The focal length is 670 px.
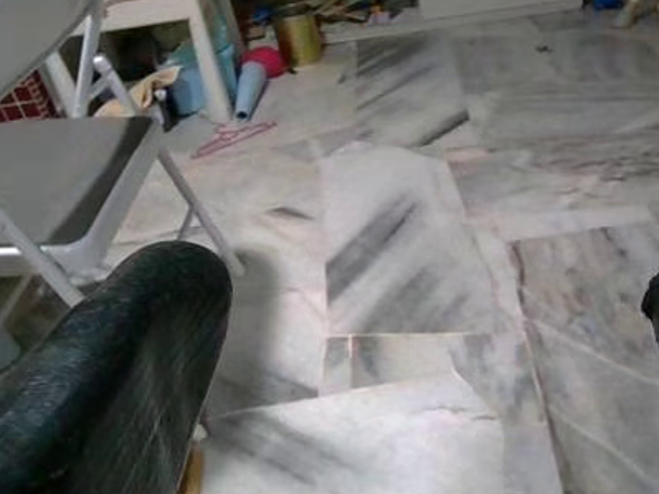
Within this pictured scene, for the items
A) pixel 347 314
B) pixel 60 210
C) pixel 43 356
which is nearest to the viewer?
pixel 43 356

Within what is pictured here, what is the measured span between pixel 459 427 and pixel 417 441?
69mm

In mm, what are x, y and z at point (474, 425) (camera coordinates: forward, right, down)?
(985, 218, 268)

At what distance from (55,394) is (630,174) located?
4.934ft

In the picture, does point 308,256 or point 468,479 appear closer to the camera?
point 468,479

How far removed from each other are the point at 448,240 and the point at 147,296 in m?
1.29

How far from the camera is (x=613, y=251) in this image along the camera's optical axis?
1.22 meters

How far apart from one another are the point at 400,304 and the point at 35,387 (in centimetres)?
116.9

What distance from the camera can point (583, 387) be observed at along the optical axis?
100.2cm

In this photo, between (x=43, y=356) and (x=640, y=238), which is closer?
(x=43, y=356)

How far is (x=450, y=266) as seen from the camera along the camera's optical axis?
127.7cm

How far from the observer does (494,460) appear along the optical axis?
933 mm

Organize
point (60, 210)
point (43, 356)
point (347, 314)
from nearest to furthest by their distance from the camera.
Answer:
point (43, 356), point (60, 210), point (347, 314)

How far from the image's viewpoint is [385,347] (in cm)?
114.0

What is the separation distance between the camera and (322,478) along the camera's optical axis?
3.155ft

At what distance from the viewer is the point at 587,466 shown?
90.0cm

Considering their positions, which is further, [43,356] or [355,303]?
[355,303]

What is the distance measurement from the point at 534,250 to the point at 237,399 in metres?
0.62

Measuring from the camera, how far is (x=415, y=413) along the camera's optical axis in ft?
3.35

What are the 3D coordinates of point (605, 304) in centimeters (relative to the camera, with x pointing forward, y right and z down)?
(112.5, 48.1, 10.1)

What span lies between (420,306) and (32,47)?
733mm

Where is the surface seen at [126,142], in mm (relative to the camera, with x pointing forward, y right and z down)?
(1030, -305, -157)

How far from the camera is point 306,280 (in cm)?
132.1
